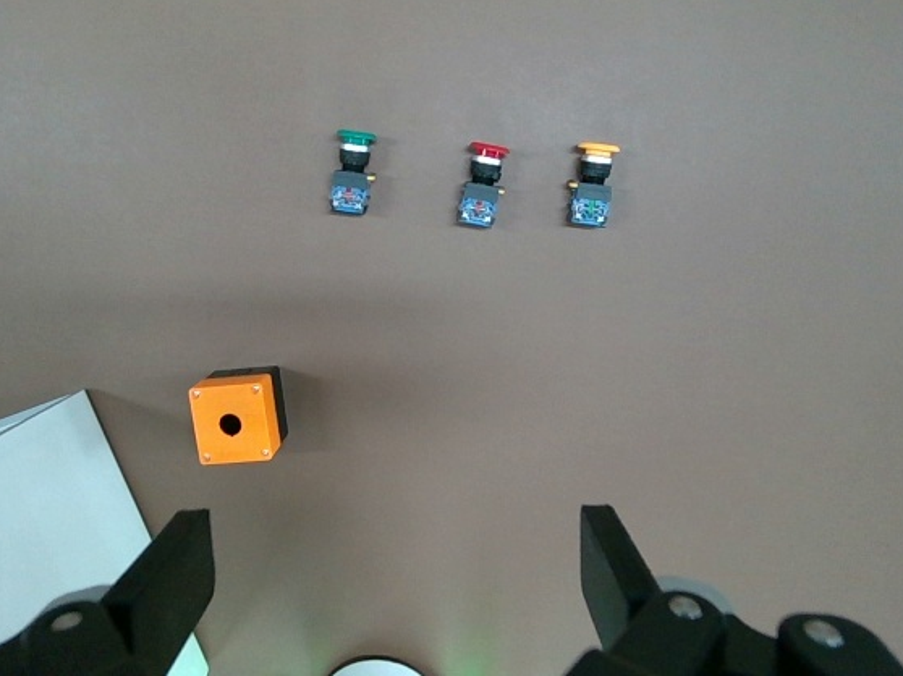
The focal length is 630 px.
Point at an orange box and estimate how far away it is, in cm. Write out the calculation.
Pixel: (237, 408)
Endpoints: (193, 421), (283, 411)
Size in pixels = √((283 - 193)² + (421 - 411)²) = 91 px
Actual size ≈ 8.5 cm
Distance = focal length × actual size / size in pixels = 630 × 8.5 / 91 = 58.8 cm
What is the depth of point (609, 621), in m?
0.13
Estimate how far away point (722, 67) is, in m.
0.59
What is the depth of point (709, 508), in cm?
66.4
